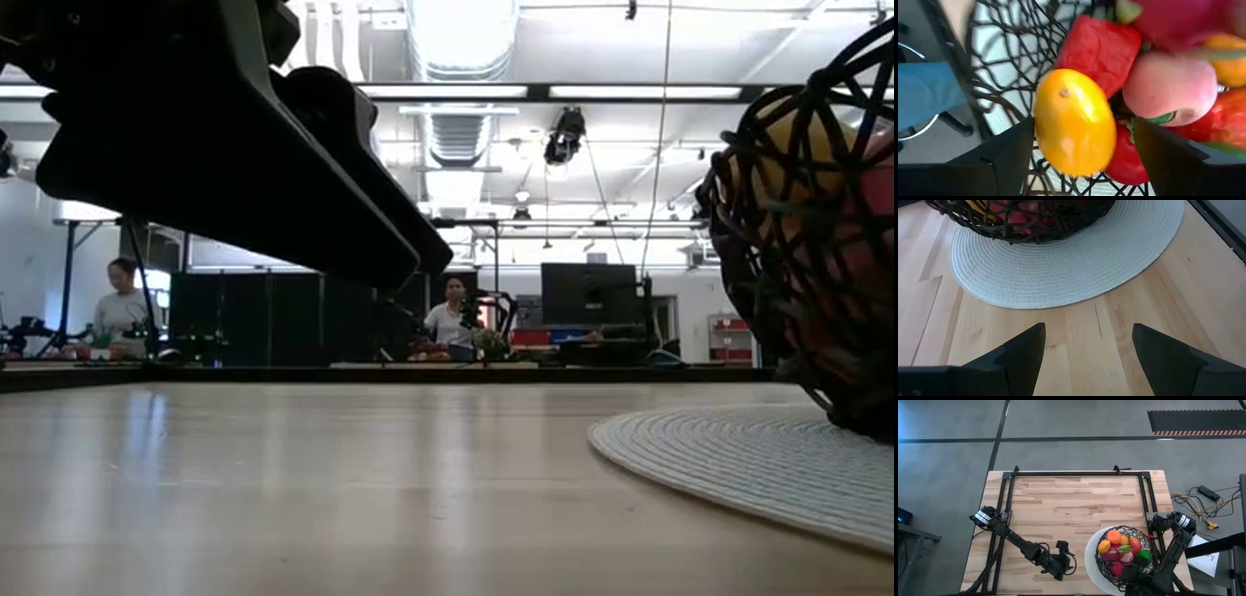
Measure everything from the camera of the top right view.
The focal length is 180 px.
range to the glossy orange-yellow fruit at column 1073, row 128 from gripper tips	0.017 m.
